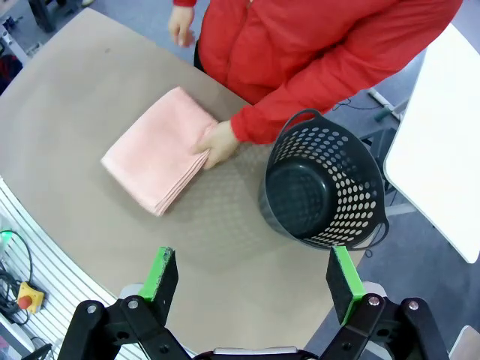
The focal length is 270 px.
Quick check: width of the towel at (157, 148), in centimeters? Looks like 26.2 cm.
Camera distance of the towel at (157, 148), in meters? Roughly 0.589 m.
